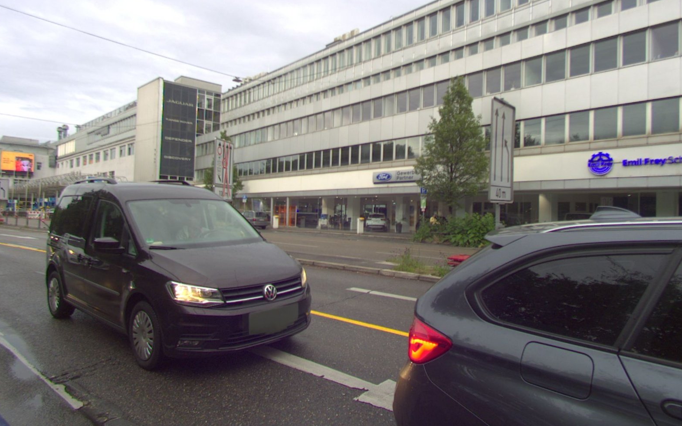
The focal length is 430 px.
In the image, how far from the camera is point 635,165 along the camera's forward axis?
21.3 metres

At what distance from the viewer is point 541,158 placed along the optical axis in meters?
24.6

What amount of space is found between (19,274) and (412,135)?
86.4 ft

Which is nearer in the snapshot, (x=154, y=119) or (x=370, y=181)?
(x=370, y=181)

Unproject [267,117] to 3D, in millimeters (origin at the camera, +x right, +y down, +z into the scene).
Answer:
(-9449, -11856, 54458)

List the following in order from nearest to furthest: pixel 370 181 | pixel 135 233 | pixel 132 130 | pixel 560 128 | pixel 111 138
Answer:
1. pixel 135 233
2. pixel 560 128
3. pixel 370 181
4. pixel 132 130
5. pixel 111 138

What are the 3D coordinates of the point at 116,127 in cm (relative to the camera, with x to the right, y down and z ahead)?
(-3671, -1354, 6939)

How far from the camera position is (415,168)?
25710 mm

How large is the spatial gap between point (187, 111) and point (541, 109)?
162 feet

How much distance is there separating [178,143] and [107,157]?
883 inches

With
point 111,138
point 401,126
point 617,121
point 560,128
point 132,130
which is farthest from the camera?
point 111,138

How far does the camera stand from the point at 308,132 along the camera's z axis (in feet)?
142

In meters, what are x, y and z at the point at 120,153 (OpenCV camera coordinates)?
(-35.95, -9.44, 69.21)

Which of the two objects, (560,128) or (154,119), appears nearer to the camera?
(560,128)

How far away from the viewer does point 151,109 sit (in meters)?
59.0

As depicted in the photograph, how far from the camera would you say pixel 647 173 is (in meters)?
21.0

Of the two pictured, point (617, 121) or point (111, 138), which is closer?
point (617, 121)

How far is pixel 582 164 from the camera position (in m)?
23.1

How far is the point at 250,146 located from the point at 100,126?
42.3 m

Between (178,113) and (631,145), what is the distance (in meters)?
54.0

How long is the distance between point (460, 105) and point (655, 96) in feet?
29.8

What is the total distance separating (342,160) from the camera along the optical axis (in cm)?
4620

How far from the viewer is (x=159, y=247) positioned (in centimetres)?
414
